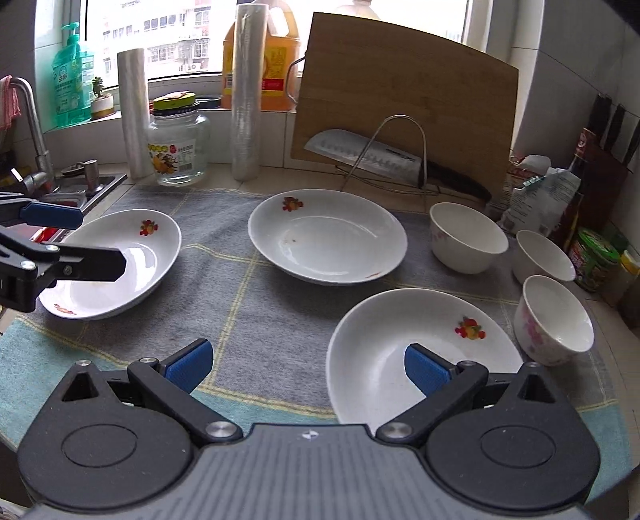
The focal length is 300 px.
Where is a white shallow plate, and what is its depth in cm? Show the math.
Position in the image: (327, 237)
Edge pixels: (248, 231), (407, 243)
Size in the image = √((407 - 248)² + (243 - 231)²) = 159 px
True size ≈ 17.8 cm
Distance = focal length · true size / size in the image = 300 · 17.8 / 159 = 33.6 cm
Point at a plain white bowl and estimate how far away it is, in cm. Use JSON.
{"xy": [465, 251], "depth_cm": 30.6}
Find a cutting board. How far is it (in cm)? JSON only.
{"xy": [367, 71], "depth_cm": 36.4}
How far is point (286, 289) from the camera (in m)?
0.303
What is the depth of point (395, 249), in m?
0.326
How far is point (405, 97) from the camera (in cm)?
37.5
